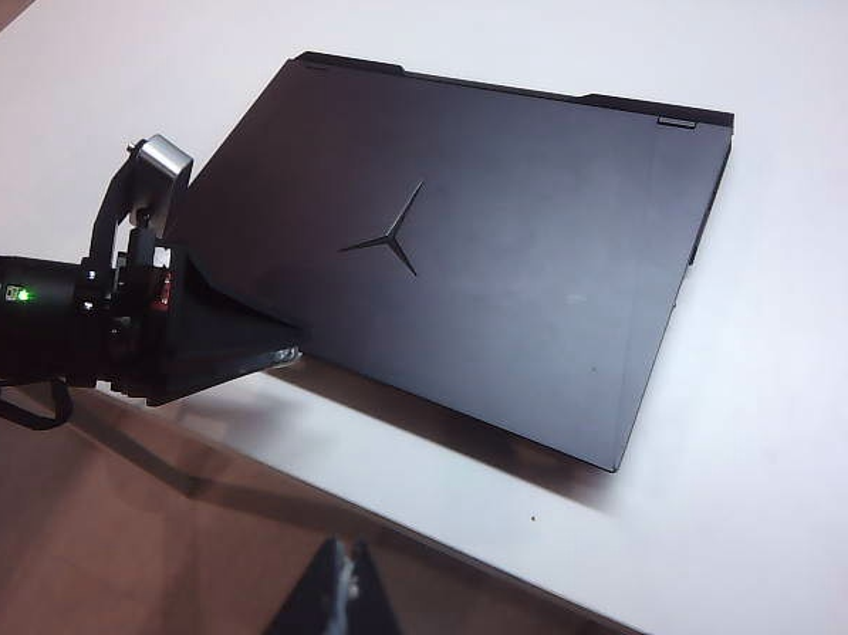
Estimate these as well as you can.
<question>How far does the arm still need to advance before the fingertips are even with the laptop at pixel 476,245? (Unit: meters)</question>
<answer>about 0.307 m</answer>
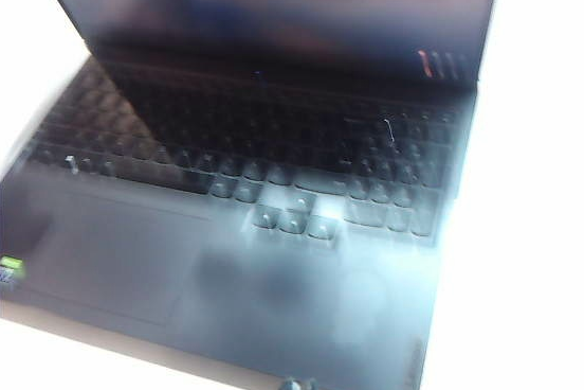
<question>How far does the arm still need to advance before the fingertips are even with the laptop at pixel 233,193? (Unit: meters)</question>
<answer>about 0.234 m</answer>
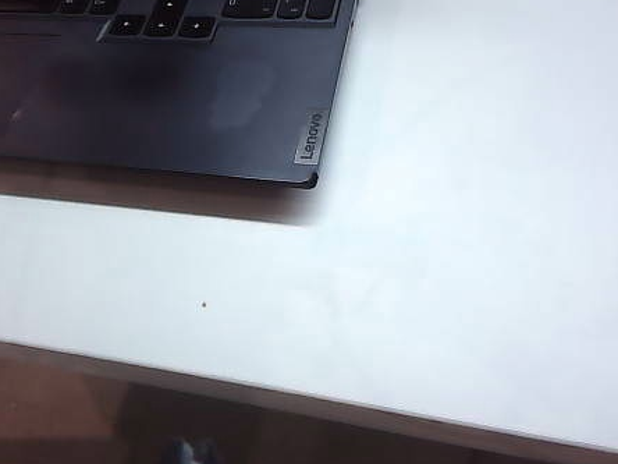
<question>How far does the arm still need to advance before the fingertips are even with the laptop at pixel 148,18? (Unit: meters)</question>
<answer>about 0.291 m</answer>
